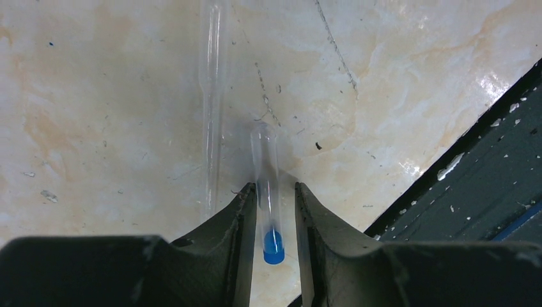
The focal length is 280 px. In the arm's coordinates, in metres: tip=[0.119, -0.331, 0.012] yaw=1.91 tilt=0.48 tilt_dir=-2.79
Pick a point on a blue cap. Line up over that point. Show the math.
Blue cap: at (273, 249)
Spot straight below the gripper: (275, 186)
Gap right in the image ≈ -0.001 m
Gap up in the image ≈ -0.036 m
Image right, in the arm's axes = (cos(yaw), sin(yaw)) = (cos(1.91), sin(1.91)) = (-0.333, 0.943)
Image up, in the arm's axes = (-sin(yaw), cos(yaw)) = (-0.943, -0.333)
Move = gap right * image right + gap up * image up = -0.001 * (-0.333, 0.943) + (-0.036) * (-0.943, -0.333) = (0.034, 0.011) m
Target = tip + move = (0.119, -0.331) + (0.034, 0.011) = (0.153, -0.320) m
Length of the move = sqrt(0.034^2 + 0.011^2) = 0.036 m
Lined up to begin with (within 0.02 m)? 0.036 >= 0.02, so no
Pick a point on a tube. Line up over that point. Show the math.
Tube: at (262, 134)
Spot straight below the gripper: (275, 186)
Gap right in the image ≈ -0.006 m
Gap up in the image ≈ 0.031 m
Image right, in the arm's axes = (cos(yaw), sin(yaw)) = (cos(1.91), sin(1.91)) = (-0.333, 0.943)
Image up, in the arm's axes = (-sin(yaw), cos(yaw)) = (-0.943, -0.333)
Move = gap right * image right + gap up * image up = -0.006 * (-0.333, 0.943) + 0.031 * (-0.943, -0.333) = (-0.027, -0.016) m
Target = tip + move = (0.119, -0.331) + (-0.027, -0.016) = (0.092, -0.347) m
Length of the move = sqrt((-0.027)^2 + (-0.016)^2) = 0.031 m
Lined up to begin with (within 0.02 m)? 0.031 >= 0.02, so no
